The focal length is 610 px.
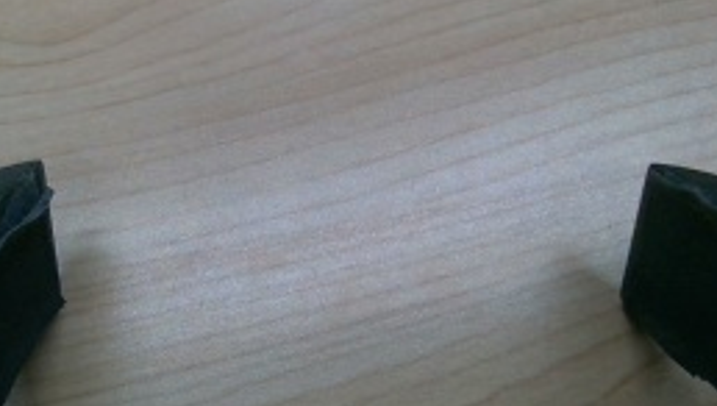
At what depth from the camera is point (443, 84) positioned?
0.378 ft

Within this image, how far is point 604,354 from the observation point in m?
0.100

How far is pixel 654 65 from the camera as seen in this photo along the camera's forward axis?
0.122m

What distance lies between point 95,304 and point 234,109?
4.1 centimetres

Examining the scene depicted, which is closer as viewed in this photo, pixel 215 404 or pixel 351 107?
pixel 215 404

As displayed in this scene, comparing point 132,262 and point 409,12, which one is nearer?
point 132,262

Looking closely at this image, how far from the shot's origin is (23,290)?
73mm

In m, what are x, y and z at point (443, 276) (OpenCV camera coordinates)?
(0.013, 0.012, 0.101)

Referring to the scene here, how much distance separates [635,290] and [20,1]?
12.2 centimetres

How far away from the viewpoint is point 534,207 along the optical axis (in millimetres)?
108

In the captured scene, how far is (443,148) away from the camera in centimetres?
11.0

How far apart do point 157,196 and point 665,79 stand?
0.319 feet

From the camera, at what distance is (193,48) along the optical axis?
4.40 inches

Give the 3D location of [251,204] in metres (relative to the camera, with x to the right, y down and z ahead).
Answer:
(-0.018, 0.000, 0.102)

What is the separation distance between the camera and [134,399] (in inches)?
3.47

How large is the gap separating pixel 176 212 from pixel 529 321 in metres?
0.060

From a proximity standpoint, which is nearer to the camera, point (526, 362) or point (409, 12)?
point (526, 362)

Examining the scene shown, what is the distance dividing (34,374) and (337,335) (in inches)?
1.85

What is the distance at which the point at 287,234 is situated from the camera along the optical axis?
0.101 metres

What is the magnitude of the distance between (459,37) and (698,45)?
0.047 meters

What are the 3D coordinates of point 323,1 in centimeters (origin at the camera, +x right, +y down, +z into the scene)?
(-0.7, -4.0, 11.9)
